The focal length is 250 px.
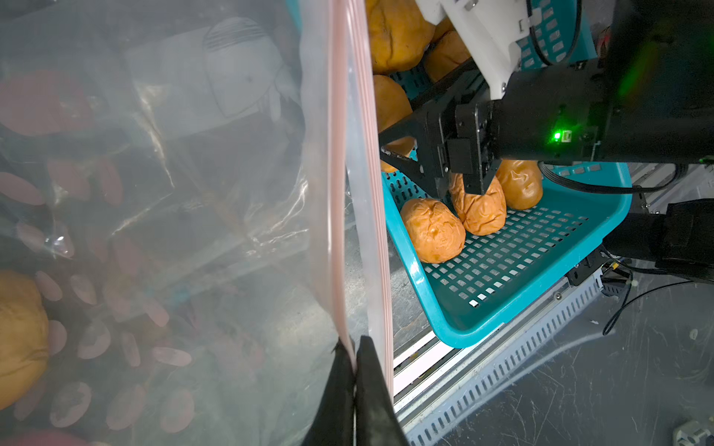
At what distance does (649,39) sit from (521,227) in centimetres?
21.9

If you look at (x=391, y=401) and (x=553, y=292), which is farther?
(x=553, y=292)

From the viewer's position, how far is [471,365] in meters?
0.34

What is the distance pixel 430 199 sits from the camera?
26.7 centimetres

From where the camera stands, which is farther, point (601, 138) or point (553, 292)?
point (553, 292)

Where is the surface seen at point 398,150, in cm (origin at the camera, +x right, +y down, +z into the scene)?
(3.6, -5.1, 21.6)

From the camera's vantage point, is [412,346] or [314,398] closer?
[314,398]

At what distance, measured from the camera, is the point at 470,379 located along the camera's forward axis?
0.34 m

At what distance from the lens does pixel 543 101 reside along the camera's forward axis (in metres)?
0.14

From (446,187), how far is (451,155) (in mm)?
29

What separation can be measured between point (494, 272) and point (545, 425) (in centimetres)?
30.9

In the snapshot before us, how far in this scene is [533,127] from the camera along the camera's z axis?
15.1 cm

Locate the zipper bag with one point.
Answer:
[193,174]

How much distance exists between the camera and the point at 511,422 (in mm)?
359

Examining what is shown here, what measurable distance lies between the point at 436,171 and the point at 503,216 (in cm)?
14.7

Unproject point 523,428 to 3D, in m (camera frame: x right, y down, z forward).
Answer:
(0.244, 0.295, 0.365)

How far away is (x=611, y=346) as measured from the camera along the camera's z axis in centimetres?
41.2

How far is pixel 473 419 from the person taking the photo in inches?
13.47
